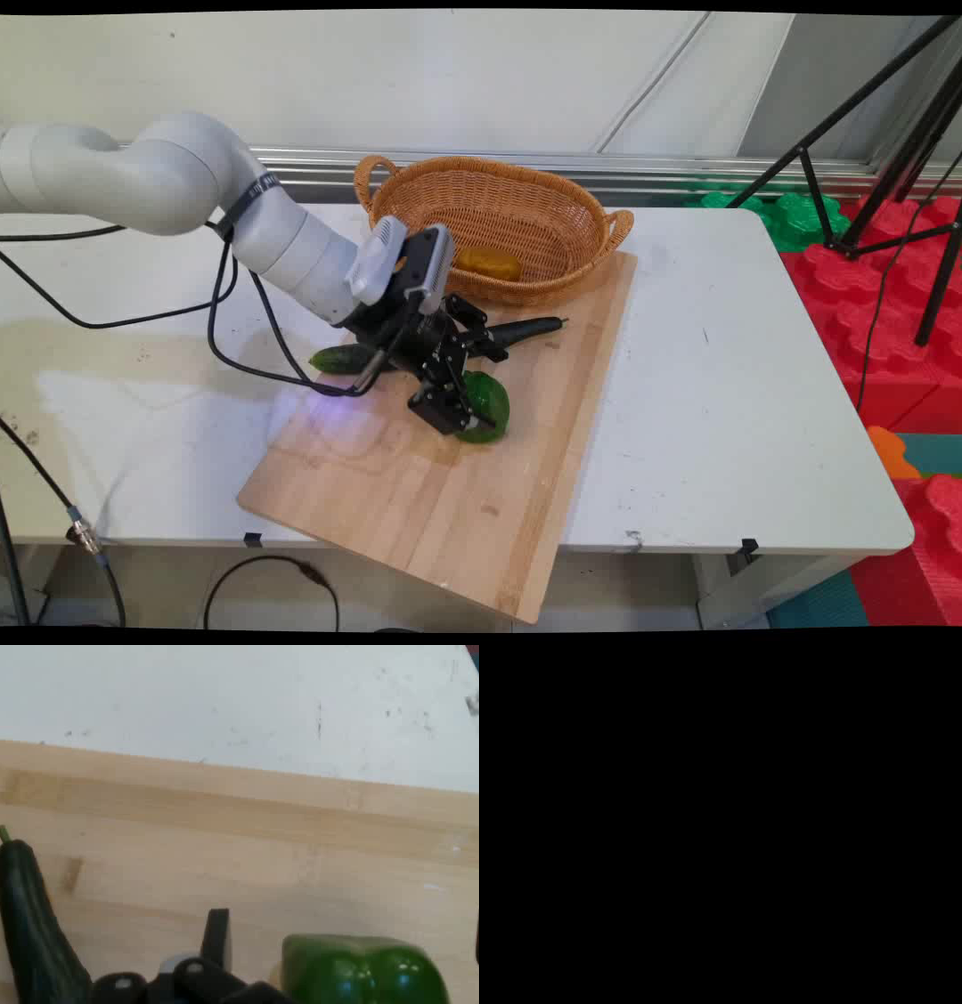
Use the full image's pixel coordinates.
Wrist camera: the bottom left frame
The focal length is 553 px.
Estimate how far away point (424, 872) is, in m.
0.28
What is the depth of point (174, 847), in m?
0.30
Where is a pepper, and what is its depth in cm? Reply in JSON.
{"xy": [362, 974], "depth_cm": 17.8}
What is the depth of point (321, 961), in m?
0.18
